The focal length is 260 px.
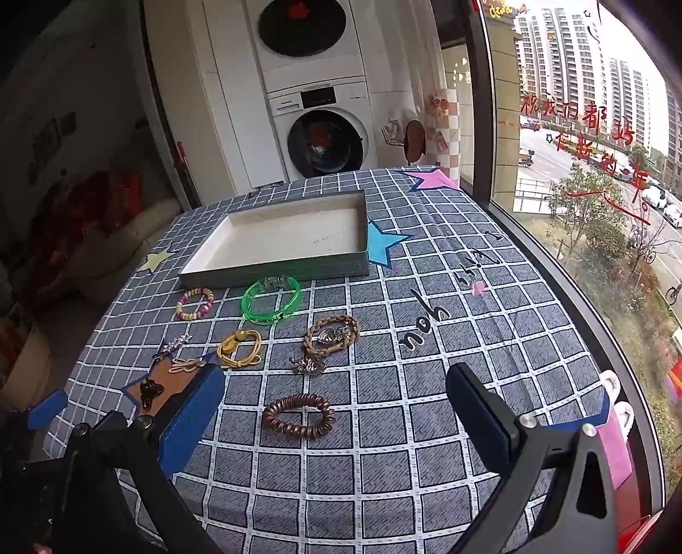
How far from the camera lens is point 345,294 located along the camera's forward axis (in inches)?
12.21

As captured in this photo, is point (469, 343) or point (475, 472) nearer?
point (475, 472)

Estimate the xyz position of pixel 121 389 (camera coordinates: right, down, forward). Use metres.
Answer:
(-0.284, 0.132, 0.246)

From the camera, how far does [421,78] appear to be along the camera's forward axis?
106.1 cm

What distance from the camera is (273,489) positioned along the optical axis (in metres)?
0.16

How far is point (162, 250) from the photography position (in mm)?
534

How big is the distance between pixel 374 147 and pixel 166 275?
1440mm

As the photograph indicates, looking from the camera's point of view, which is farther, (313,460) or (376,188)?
(376,188)

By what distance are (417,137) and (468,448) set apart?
1392mm

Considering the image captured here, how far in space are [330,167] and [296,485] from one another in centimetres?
156.2

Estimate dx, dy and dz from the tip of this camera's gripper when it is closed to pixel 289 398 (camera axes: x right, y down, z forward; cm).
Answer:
(-3.9, 5.6, 8.1)

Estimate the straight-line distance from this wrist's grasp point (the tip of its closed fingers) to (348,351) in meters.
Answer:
0.12

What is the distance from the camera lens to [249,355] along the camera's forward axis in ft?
0.87

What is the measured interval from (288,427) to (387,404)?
83mm

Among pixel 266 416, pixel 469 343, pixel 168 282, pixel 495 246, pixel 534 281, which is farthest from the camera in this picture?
pixel 168 282

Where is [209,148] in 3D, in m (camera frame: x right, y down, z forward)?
(-0.655, -0.756, 1.127)

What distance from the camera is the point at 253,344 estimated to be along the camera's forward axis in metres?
0.28

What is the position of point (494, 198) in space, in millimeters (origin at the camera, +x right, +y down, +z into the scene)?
(867, -497, 1159)

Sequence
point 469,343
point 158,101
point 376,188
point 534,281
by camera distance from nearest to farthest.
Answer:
point 469,343
point 534,281
point 376,188
point 158,101

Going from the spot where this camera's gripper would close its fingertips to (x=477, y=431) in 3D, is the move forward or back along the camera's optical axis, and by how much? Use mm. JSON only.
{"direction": "back", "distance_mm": 57}

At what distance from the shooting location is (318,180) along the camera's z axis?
64.1 centimetres

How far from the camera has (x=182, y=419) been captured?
2.69 inches

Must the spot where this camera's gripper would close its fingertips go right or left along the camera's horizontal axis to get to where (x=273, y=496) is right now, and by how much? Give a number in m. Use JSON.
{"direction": "left", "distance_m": 0.049}

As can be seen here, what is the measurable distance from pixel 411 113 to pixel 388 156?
338 mm

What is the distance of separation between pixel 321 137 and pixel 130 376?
1.47 meters

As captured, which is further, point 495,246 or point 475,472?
point 495,246

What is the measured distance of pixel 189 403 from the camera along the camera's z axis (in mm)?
75
